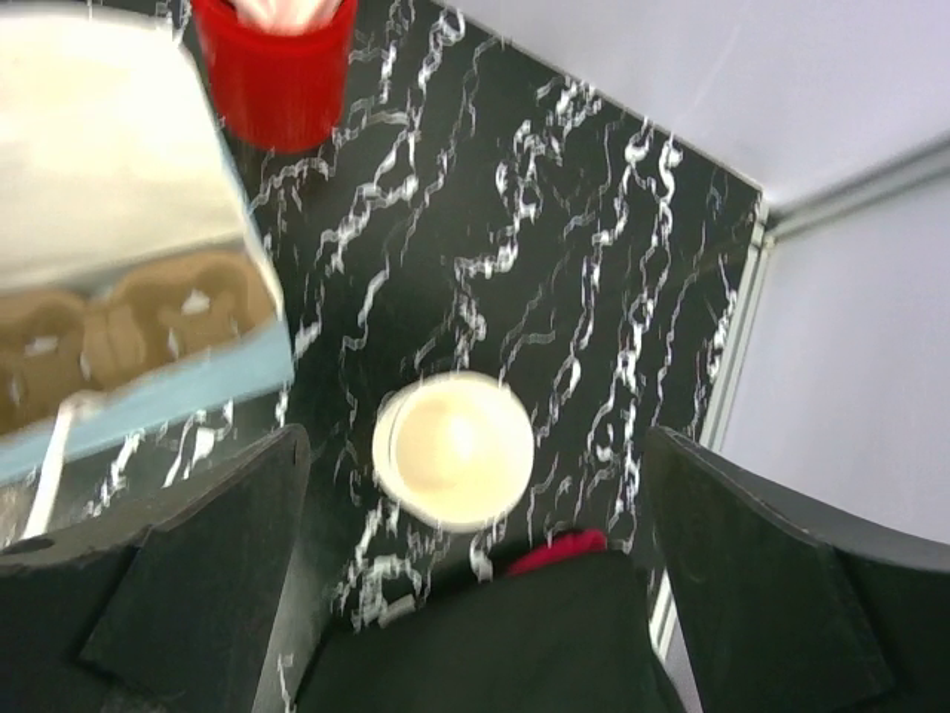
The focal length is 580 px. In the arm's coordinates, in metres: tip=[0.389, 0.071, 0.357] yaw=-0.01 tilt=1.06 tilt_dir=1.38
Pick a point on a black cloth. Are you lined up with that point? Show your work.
Black cloth: pixel (552, 639)
Spot straight below the gripper: (350, 453)
Gap right in the image ≈ 0.151 m
Gap up in the image ≈ -0.142 m
Image right, in the arm's axes = (cos(yaw), sin(yaw)) = (cos(-0.01), sin(-0.01)) = (1.000, -0.010)
Image up, in the arm's axes = (-sin(yaw), cos(yaw)) = (0.010, 1.000)
Move = gap right × image right + gap up × image up = 0.151 × (1.000, -0.010) + (-0.142) × (0.010, 1.000) = (0.150, -0.144) m
Target = tip + move = (0.389, 0.071) + (0.150, -0.144) = (0.539, -0.073) m
Length of the move = √(0.150² + (-0.144)²) = 0.208 m
Lined up (within 0.02 m)? 0.208 ≥ 0.02, so no
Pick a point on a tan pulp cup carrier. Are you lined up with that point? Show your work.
Tan pulp cup carrier: pixel (175, 308)
Spot straight below the gripper: (350, 453)
Gap right in the image ≈ -0.136 m
Gap up in the image ≈ 0.110 m
Image right, in the arm's axes = (cos(yaw), sin(yaw)) = (cos(-0.01), sin(-0.01)) = (1.000, -0.010)
Image up, in the arm's axes = (-sin(yaw), cos(yaw)) = (0.010, 1.000)
Move = gap right × image right + gap up × image up = -0.136 × (1.000, -0.010) + 0.110 × (0.010, 1.000) = (-0.135, 0.111) m
Target = tip + move = (0.389, 0.071) + (-0.135, 0.111) = (0.254, 0.182) m
Length of the move = √((-0.135)² + 0.111²) = 0.175 m
Lined up (within 0.02 m)? 0.175 ≥ 0.02, so no
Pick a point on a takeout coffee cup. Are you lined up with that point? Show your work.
Takeout coffee cup: pixel (453, 437)
Spot straight below the gripper: (350, 453)
Gap right in the image ≈ 0.067 m
Gap up in the image ≈ 0.011 m
Image right, in the arm's axes = (cos(yaw), sin(yaw)) = (cos(-0.01), sin(-0.01)) = (1.000, -0.010)
Image up, in the arm's axes = (-sin(yaw), cos(yaw)) = (0.010, 1.000)
Move = gap right × image right + gap up × image up = 0.067 × (1.000, -0.010) + 0.011 × (0.010, 1.000) = (0.067, 0.010) m
Target = tip + move = (0.389, 0.071) + (0.067, 0.010) = (0.456, 0.081) m
Length of the move = √(0.067² + 0.010²) = 0.068 m
Lined up (within 0.02 m)? 0.068 ≥ 0.02, so no
